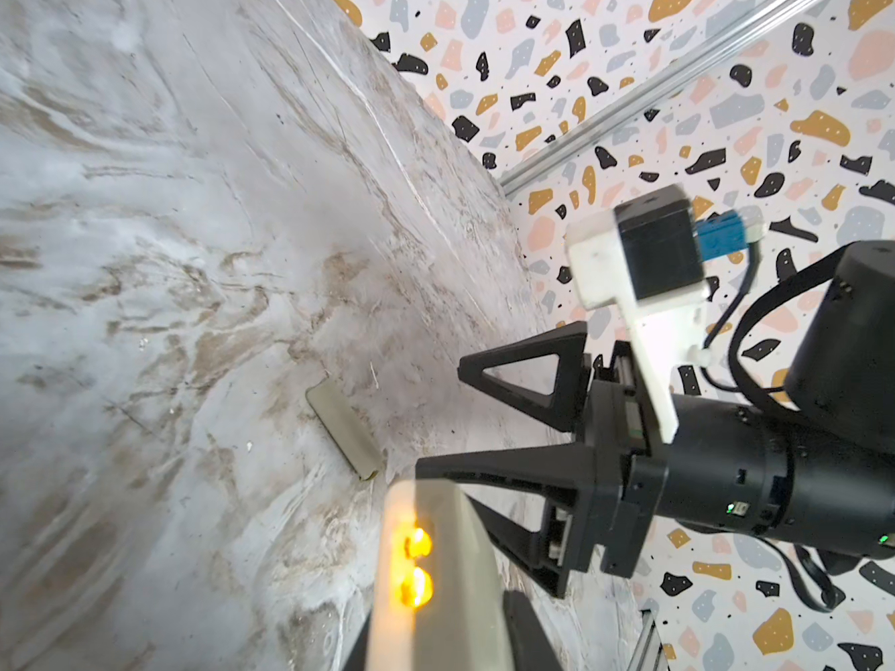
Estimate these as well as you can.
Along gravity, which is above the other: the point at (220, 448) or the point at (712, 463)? The point at (712, 463)
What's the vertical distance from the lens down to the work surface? Around 18.0 centimetres
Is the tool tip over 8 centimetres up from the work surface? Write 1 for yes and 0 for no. 1
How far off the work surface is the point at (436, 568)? Around 13.6 centimetres
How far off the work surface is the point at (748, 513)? Around 17.8 centimetres
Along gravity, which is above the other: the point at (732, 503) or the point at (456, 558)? The point at (732, 503)
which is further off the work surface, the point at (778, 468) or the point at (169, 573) The point at (778, 468)
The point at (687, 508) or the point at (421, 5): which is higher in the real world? The point at (687, 508)
